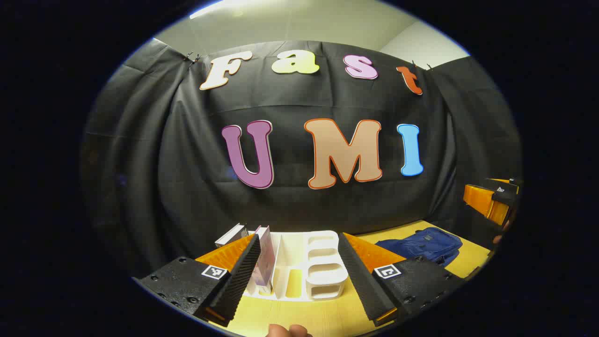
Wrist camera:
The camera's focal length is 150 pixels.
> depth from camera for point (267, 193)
roughly 25.0 in
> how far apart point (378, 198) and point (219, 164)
roughly 30.2 in
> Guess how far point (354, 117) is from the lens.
roughly 22.2 in
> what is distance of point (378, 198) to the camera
roughly 24.5 in
